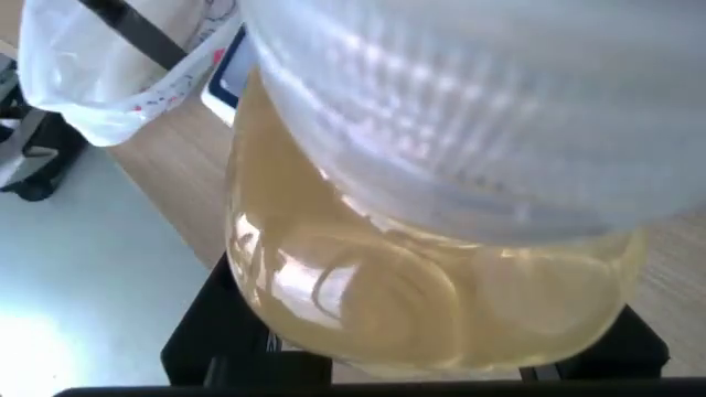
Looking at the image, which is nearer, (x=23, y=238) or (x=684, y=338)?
(x=684, y=338)

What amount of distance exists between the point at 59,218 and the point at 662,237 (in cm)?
216.3

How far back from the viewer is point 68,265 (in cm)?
154.7

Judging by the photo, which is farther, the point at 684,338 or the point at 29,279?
the point at 29,279

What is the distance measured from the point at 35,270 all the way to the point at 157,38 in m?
1.74

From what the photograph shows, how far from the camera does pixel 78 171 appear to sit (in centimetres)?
176.6

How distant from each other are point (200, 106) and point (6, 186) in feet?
6.12

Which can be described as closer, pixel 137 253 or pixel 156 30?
pixel 156 30

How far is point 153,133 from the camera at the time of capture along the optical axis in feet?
1.61

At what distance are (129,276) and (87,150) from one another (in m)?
0.80

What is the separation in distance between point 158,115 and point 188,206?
0.14 metres

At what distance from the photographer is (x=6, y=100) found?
5.583ft

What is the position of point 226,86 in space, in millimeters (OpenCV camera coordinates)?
(-132, -113, 376)

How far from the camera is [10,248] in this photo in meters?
1.71

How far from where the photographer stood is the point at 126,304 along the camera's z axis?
4.510 ft

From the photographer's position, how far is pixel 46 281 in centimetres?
154.9

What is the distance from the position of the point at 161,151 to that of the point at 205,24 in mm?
203

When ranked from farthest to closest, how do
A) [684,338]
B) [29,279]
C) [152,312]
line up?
[29,279], [152,312], [684,338]

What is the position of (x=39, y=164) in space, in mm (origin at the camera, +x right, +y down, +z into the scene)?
(-1498, -139, 1695)

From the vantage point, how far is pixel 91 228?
5.220 feet

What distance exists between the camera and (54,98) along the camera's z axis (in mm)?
423

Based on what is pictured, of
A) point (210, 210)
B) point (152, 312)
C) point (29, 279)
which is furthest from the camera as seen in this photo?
point (29, 279)

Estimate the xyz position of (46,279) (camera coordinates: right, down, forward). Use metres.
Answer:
(-1.343, 0.377, 1.555)
